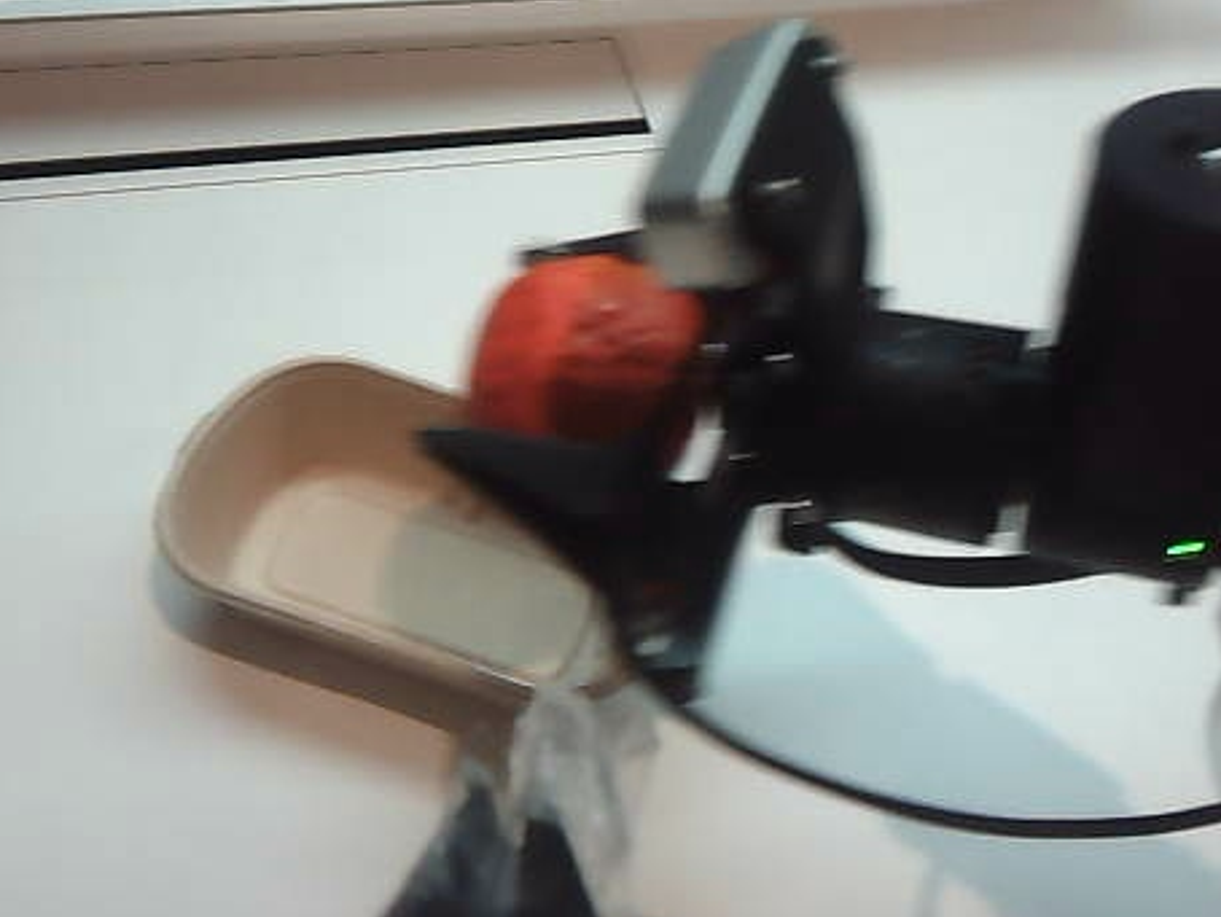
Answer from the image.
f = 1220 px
Prompt: Measured side to side, is the lunchbox at (216,539) larger than 8 cm? Write 1 for yes and 0 for no.
Response: 1

Prompt: What distance separates the orange at (587,350) from the lunchbox at (216,539), in centimetres?
Response: Taking depth into account, the orange at (587,350) and the lunchbox at (216,539) are 21.3 cm apart.

